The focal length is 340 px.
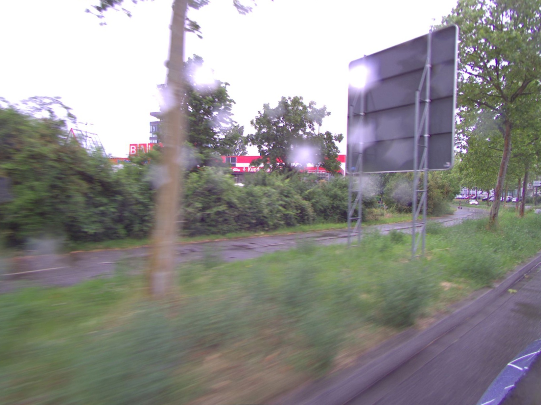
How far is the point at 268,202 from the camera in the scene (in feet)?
46.8

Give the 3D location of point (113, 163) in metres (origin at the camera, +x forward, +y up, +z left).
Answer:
(10.77, 1.25, 5.17)

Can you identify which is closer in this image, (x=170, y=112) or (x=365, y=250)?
(x=170, y=112)

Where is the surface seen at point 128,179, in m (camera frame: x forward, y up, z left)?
(10.57, 0.72, 4.57)

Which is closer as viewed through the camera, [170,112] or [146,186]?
[170,112]

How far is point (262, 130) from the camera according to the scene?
23.7m

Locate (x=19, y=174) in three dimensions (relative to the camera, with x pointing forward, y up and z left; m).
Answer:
(7.78, 0.65, 6.09)

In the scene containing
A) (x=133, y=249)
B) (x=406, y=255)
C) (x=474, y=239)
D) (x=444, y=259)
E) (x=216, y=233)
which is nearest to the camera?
(x=444, y=259)

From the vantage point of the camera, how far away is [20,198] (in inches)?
288

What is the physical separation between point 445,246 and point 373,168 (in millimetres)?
2680

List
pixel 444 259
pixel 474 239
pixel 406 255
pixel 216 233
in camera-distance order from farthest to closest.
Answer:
pixel 216 233, pixel 474 239, pixel 406 255, pixel 444 259

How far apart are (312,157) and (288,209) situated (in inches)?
409

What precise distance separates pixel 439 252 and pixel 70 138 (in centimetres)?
1004

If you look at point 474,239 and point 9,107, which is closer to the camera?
point 9,107

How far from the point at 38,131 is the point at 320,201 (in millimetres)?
12835

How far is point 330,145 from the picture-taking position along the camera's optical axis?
921 inches

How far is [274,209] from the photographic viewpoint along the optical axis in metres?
14.4

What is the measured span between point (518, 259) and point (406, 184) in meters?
21.6

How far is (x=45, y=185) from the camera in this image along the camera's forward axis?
8.10 m

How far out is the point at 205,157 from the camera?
18.3 m

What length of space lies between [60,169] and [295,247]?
6.53 metres

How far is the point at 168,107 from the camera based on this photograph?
140 inches

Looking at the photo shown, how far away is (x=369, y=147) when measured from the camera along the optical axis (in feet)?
30.5
